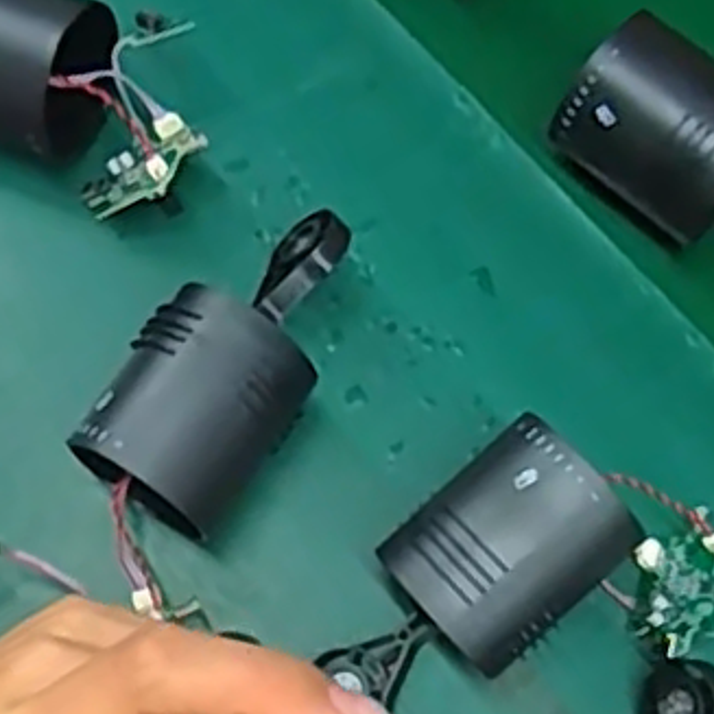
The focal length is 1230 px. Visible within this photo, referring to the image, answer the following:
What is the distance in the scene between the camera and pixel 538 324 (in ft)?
1.468

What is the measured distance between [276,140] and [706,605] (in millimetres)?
229

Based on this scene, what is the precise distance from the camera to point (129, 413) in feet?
1.233

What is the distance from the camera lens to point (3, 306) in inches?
17.40

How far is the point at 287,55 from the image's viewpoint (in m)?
0.488

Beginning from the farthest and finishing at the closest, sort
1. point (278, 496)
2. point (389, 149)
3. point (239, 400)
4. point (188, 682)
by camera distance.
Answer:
1. point (389, 149)
2. point (278, 496)
3. point (239, 400)
4. point (188, 682)

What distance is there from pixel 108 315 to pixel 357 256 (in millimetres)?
92

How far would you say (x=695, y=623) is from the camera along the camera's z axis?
0.388 meters

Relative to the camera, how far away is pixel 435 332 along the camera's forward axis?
44.6 cm

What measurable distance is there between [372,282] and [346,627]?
0.127 metres

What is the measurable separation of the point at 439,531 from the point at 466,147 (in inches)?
6.56

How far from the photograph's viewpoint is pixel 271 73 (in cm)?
48.4

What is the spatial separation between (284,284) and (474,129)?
0.112 metres

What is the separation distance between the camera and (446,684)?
15.62 inches

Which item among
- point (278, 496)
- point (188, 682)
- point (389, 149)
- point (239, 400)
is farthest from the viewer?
point (389, 149)

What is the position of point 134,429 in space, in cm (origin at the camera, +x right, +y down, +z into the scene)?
(-6.8, 2.2, 37.4)

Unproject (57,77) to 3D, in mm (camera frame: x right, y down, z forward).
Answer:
(-100, -93, 425)

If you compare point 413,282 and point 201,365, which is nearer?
point 201,365

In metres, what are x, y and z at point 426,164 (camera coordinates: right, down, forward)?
(0.026, -0.070, 0.471)

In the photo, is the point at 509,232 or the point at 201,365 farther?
the point at 509,232

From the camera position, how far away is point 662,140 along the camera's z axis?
0.435 metres

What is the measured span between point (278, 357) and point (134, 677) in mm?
200
